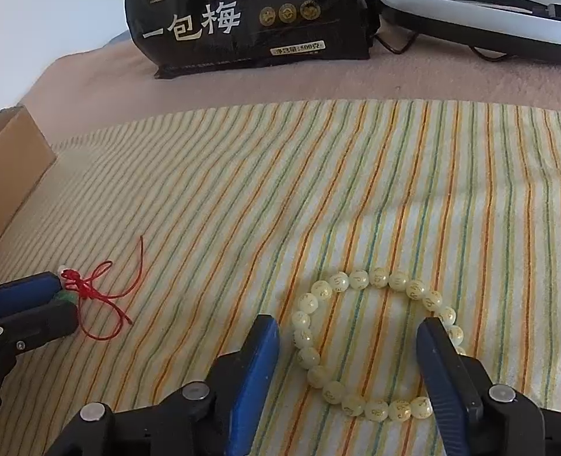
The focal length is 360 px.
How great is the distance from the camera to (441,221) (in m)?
0.137

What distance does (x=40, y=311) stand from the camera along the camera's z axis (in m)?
0.143

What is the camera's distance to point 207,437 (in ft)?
0.213

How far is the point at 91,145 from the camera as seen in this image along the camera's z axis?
281 millimetres

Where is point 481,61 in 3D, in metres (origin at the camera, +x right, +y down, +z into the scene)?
(0.151, -0.132, 0.224)

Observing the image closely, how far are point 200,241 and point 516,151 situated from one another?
0.536 ft

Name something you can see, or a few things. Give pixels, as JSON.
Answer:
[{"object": "pale yellow bead bracelet", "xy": [375, 280]}, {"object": "ring light", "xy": [497, 17]}]

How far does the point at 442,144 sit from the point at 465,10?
0.469 feet

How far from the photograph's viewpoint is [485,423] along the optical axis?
5.7cm

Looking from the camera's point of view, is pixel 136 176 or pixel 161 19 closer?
pixel 136 176

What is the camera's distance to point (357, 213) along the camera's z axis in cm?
15.1

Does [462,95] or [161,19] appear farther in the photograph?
[161,19]

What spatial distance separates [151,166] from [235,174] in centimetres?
6.9

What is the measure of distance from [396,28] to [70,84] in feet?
1.553

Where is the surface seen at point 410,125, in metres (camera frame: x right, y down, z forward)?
(0.070, -0.057, 0.182)

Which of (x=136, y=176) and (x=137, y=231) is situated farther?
(x=136, y=176)

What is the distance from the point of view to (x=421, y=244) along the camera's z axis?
13.4 centimetres

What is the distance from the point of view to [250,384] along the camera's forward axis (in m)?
0.081
